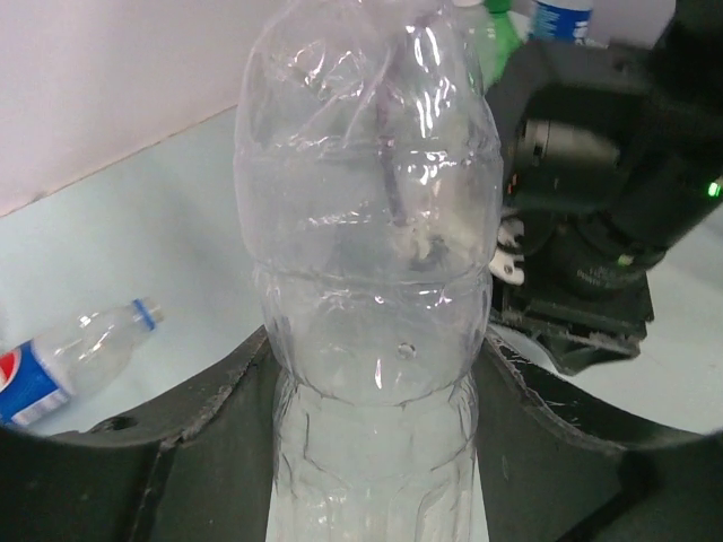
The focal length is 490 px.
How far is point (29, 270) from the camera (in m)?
0.499
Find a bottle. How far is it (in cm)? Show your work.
Location: (64, 364)
Edge pixels: (32, 340), (63, 405)
Apparent size = sqrt((63 - 32)^2 + (405 - 340)^2) = 72 px
Actual size ≈ 5.7 cm
Depth = focal length * actual size / apparent size = 490 * 5.7 / 72 = 38.8 cm
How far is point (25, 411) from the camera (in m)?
0.361
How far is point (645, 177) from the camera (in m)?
0.210
